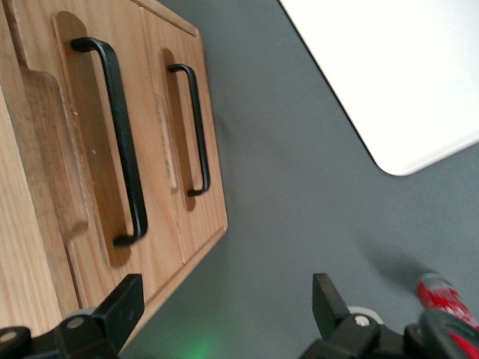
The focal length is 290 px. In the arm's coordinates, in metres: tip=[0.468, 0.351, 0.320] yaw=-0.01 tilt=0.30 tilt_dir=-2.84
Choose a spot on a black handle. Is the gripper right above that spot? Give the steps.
Black handle: at (84, 44)
Where the gripper would land: (296, 168)
Offset right in the image: about -0.131 m
Offset up in the image: about 0.142 m
Image right, in the arm's axes = (cos(yaw), sin(yaw)) = (cos(-0.01), sin(-0.01)) = (1.000, -0.010)
Image up, in the arm's axes = (-sin(yaw), cos(yaw)) = (0.010, 1.000)
Move = offset right * image right + offset up * image up = -0.131 * (1.000, -0.010) + 0.142 * (0.010, 1.000) = (-0.130, 0.143) m
New position = tip + move = (0.468, 0.351) + (-0.130, 0.143) = (0.338, 0.494) m
Distance to move = sqrt((-0.130)^2 + 0.143^2) = 0.193 m
Lined up (within 0.02 m)? 0.193 >= 0.02, so no
